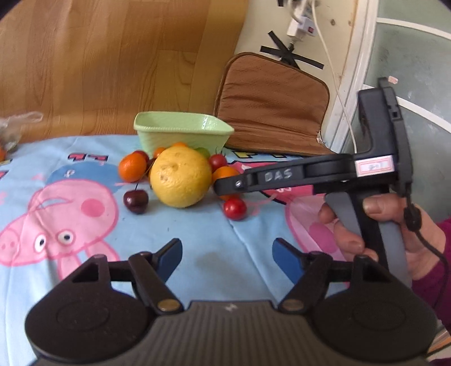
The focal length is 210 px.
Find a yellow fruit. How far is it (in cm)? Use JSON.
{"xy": [180, 173], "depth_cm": 20.1}
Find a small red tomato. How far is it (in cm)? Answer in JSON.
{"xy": [235, 209], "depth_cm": 22.2}
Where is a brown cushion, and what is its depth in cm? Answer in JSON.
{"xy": [274, 105], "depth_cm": 54.0}
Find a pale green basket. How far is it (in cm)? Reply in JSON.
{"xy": [157, 129], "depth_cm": 28.9}
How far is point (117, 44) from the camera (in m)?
0.315
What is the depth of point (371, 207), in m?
0.127
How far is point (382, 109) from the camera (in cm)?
11.3
